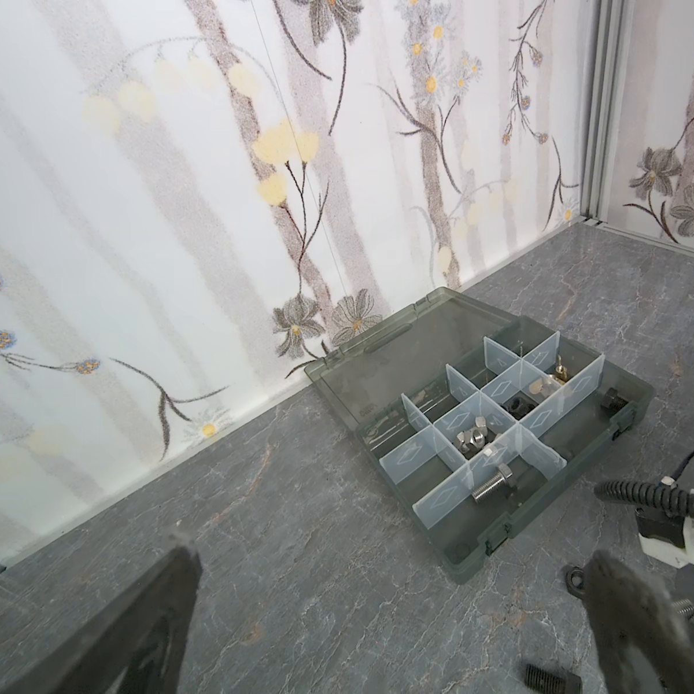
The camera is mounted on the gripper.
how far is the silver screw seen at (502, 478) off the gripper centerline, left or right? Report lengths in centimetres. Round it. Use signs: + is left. -13
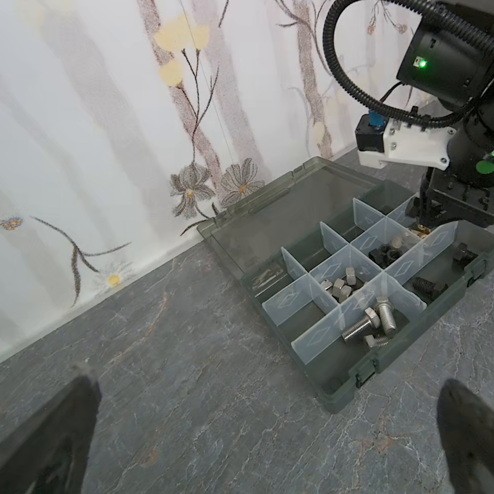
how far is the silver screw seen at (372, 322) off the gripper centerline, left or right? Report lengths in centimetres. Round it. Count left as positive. -13
